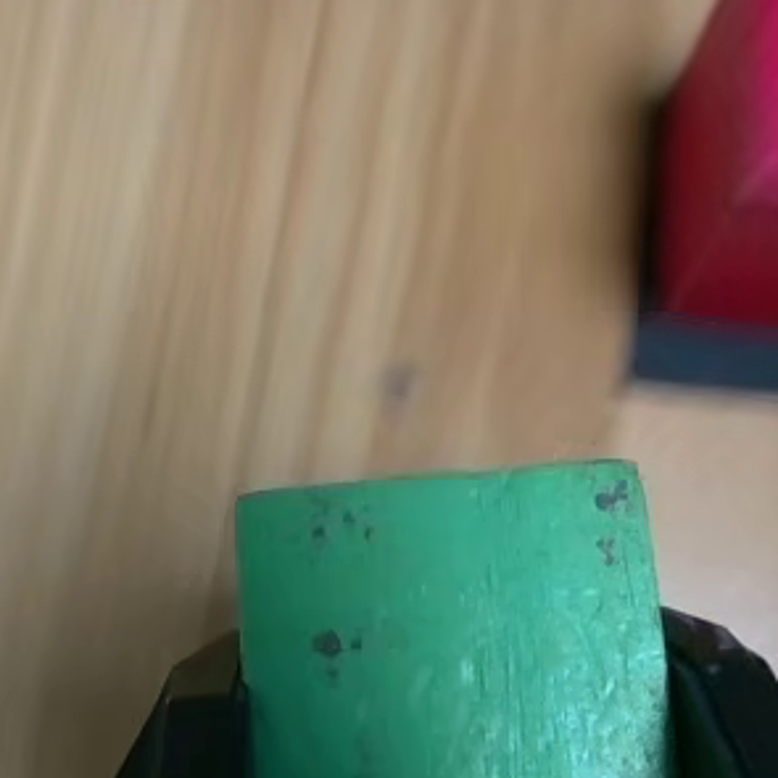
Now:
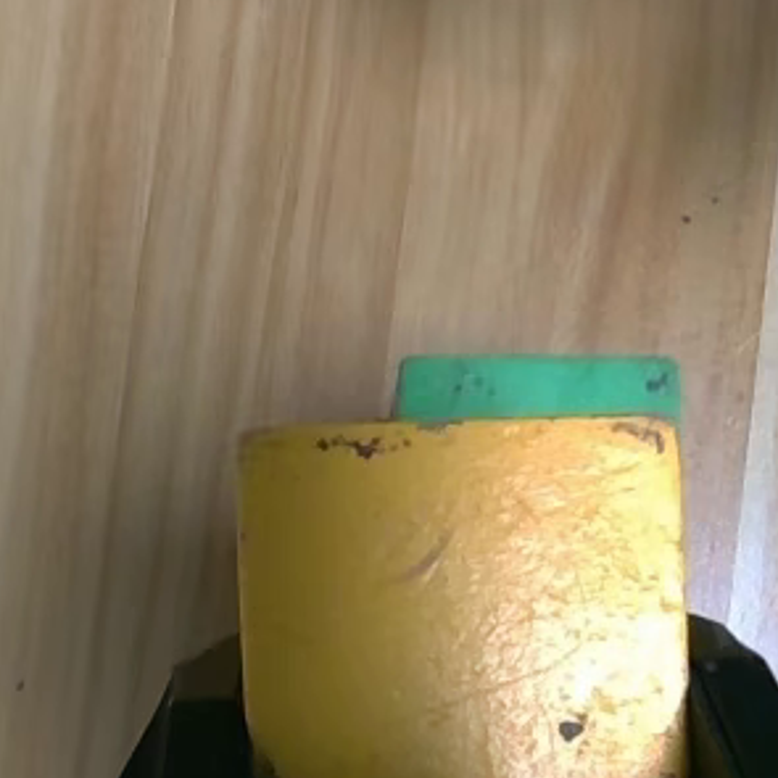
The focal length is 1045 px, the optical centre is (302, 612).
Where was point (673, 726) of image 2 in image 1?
moved
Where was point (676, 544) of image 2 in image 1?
moved
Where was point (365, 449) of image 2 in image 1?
moved
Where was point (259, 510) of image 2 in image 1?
moved
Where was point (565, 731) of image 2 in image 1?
moved
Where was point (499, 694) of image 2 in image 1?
moved
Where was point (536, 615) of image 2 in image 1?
moved
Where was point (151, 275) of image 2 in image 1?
out of view
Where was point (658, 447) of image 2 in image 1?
moved
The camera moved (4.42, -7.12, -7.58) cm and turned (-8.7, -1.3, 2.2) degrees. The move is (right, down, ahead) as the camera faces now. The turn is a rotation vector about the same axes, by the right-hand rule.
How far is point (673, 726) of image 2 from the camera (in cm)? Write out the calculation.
Match in image 1: it moved, so can't triangulate
Depth by eye ≈ 9.8 cm
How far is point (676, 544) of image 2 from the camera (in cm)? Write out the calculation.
Match in image 1: it moved, so can't triangulate
Depth by eye ≈ 9.8 cm
